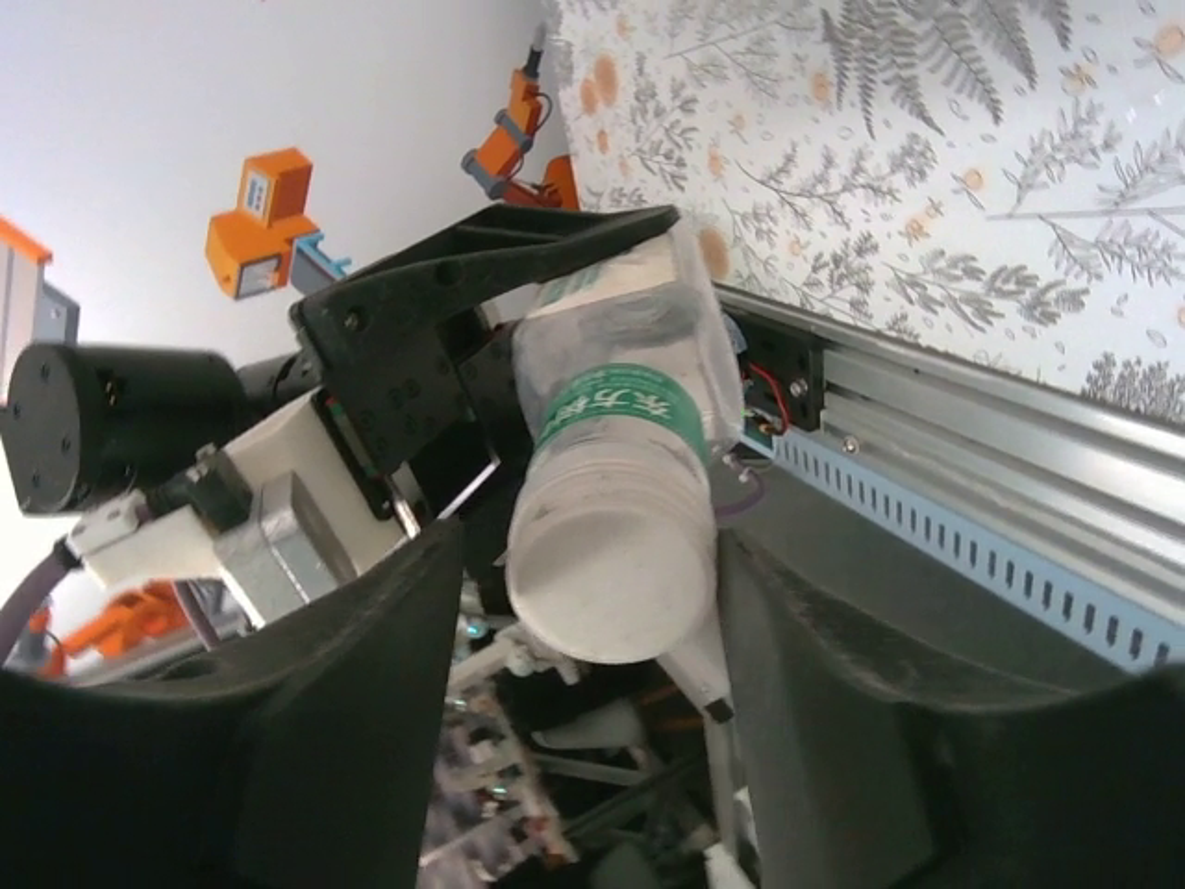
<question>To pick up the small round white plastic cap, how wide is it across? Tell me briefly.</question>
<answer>roughly 3.8cm</answer>
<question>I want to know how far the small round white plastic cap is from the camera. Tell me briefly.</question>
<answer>About 13.4cm.</answer>
